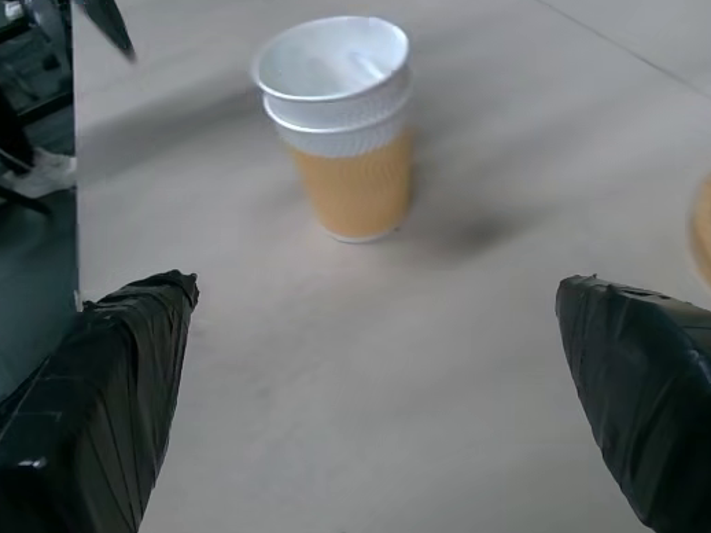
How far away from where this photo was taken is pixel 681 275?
9.76 inches

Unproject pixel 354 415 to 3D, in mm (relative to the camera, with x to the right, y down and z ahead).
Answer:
(-1, 62, 228)

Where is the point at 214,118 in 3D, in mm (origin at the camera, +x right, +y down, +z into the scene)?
(-103, -108, 383)

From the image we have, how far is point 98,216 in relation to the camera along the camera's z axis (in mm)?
336

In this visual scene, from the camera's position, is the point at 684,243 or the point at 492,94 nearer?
the point at 684,243

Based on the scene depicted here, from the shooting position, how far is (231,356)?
255 mm

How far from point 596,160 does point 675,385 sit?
0.259 meters

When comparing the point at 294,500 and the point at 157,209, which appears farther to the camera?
the point at 157,209

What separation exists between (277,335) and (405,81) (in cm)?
13.0

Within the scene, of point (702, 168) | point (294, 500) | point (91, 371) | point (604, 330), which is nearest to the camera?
point (91, 371)

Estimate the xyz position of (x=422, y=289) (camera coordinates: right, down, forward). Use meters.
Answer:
(0.032, 0.011, 0.263)

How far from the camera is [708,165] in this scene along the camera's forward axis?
287 mm

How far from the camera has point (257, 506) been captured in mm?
211

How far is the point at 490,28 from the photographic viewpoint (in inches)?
15.96

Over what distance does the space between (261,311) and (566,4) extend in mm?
335

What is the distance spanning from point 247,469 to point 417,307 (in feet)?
0.341

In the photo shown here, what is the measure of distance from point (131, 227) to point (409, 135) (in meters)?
0.184

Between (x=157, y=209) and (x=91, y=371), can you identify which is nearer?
(x=91, y=371)

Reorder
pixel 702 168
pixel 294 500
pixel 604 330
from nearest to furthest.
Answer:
pixel 604 330 < pixel 294 500 < pixel 702 168

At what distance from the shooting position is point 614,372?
0.274 feet

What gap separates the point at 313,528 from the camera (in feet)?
0.668

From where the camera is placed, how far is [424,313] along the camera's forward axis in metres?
0.254

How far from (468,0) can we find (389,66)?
24.9cm
